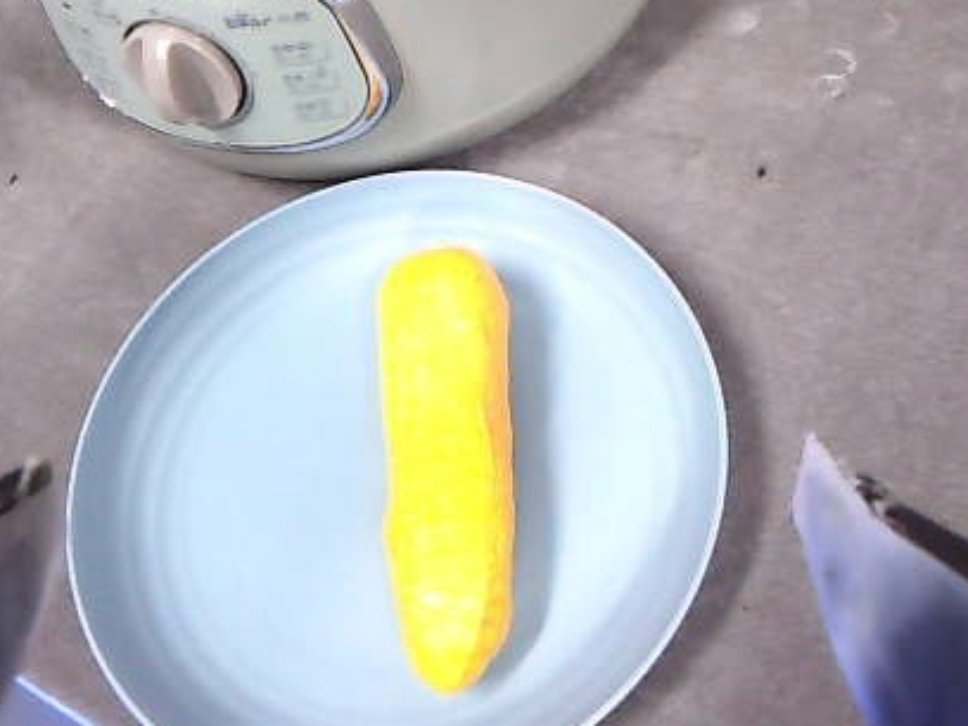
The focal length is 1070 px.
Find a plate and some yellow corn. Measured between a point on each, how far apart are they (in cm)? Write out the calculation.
Plate: pixel (226, 466), depth ≈ 34.8 cm
Yellow corn: pixel (444, 309), depth ≈ 31.9 cm
Offset in the image plane ≈ 8.8 cm
Depth offset = 34.8 - 31.9 = 2.9 cm
Straight-line distance = √(offset in the image plane² + depth offset²) = √(8.8² + 2.9²) = 9.3 cm
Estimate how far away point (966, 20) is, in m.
0.386
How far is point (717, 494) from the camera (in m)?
0.291
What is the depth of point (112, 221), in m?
0.425
